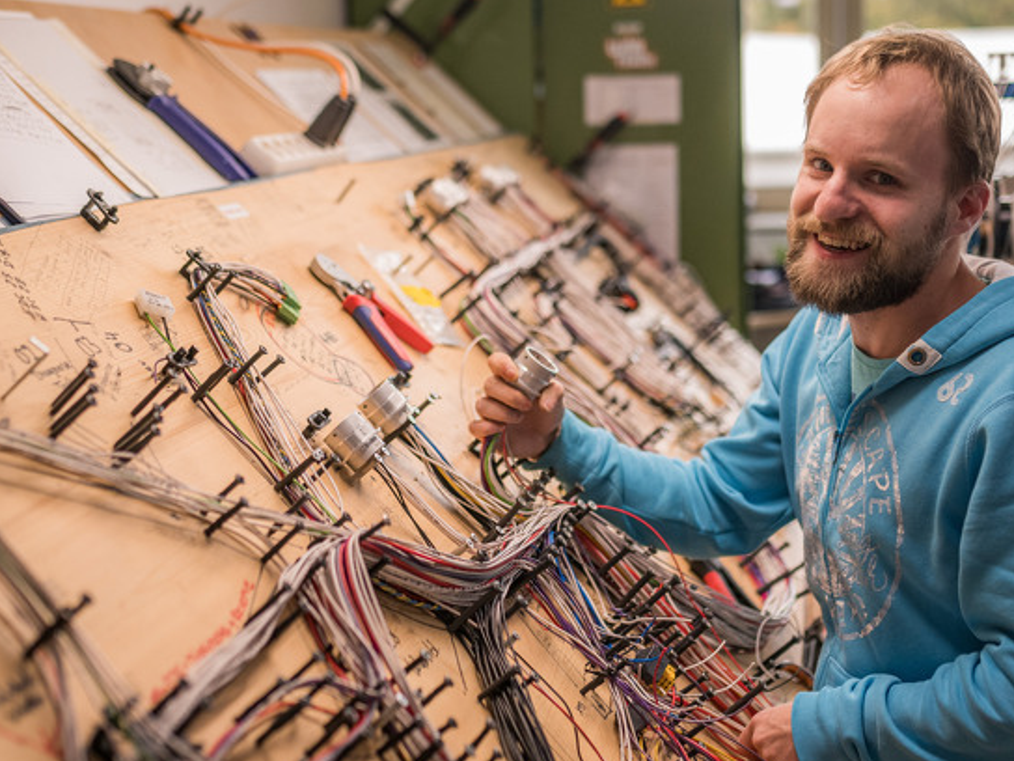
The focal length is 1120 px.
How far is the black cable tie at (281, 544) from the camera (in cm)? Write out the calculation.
Edges: (260, 563), (301, 524)
Actual size ~ 6.4 cm
Apparent size = sqrt((301 - 260)**2 + (563 - 524)**2) = 57 px
Distance = focal length * actual size / apparent size = 1120 * 6.4 / 57 = 125.8 cm
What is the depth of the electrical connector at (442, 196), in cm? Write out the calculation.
Edges: (430, 210), (462, 184)
Actual size ~ 9.5 cm
Apparent size = sqrt((462 - 430)**2 + (210 - 184)**2) = 41 px
Distance = focal length * actual size / apparent size = 1120 * 9.5 / 41 = 259.5 cm
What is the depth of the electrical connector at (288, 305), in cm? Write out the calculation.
Edges: (293, 289), (283, 323)
Actual size ~ 5.4 cm
Apparent size = sqrt((293 - 283)**2 + (323 - 289)**2) = 35 px
Distance = focal length * actual size / apparent size = 1120 * 5.4 / 35 = 172.8 cm
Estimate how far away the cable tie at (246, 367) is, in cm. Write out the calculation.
Edges: (229, 383), (265, 347)
Actual size ~ 6.8 cm
Apparent size = sqrt((265 - 229)**2 + (383 - 347)**2) = 51 px
Distance = focal length * actual size / apparent size = 1120 * 6.8 / 51 = 149.3 cm
